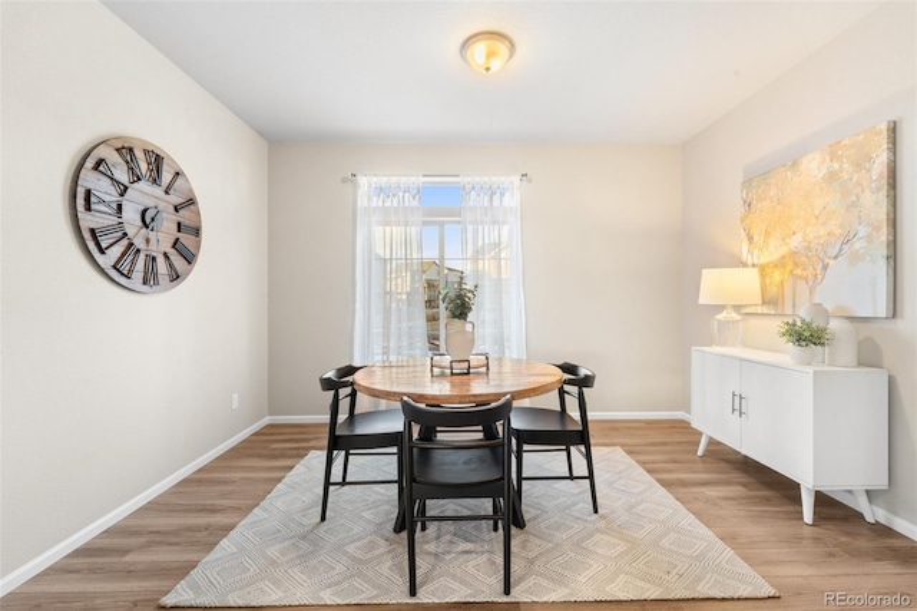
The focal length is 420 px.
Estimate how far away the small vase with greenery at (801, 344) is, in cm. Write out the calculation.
Opposite edges: (778, 335), (830, 335)
True size: about 28.6 cm
Size in pixels = 830 - 778 = 52 px
Distance = focal length * true size / size in pixels = 420 * 28.6 / 52 = 231.0 cm
